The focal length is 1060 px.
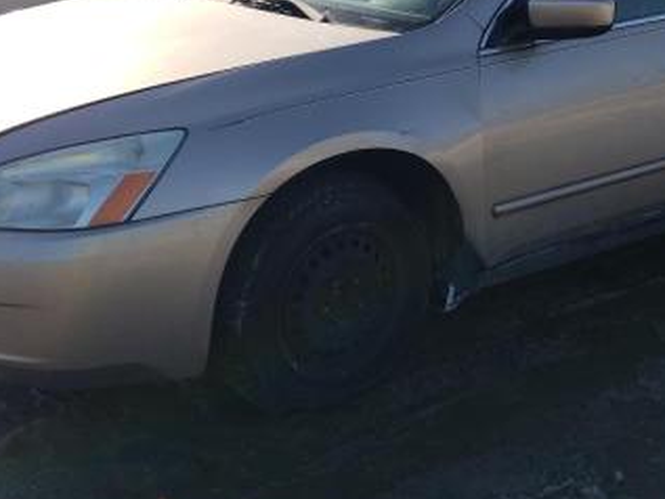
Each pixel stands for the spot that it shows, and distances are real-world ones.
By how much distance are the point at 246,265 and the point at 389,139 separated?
1.80 feet

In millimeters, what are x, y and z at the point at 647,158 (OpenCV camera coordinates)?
(1146, -329, 3771)

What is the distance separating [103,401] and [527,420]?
1300 millimetres

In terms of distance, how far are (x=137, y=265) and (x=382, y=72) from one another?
0.92 m

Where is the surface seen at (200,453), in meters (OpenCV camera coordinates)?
(-0.37, 0.57, 3.10)

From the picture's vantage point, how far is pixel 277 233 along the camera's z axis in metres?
2.96

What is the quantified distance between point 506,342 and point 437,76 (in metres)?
1.08

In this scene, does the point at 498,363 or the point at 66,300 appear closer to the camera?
the point at 66,300

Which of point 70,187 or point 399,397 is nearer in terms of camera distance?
point 70,187

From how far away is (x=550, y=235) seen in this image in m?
3.60

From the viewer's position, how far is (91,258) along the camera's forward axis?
2.70 m

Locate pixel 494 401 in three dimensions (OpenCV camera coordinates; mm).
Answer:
(511, 478, 3365)

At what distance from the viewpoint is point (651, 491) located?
2.87m

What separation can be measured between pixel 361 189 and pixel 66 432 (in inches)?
43.7

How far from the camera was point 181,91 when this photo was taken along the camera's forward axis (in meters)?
2.88

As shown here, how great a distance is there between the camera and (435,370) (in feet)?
11.7

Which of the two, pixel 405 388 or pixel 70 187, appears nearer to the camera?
pixel 70 187

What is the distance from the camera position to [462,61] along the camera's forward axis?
3229mm

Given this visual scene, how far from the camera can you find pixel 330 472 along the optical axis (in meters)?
3.01

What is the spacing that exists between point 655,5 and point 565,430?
1.63 metres

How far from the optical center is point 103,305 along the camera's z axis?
275 cm
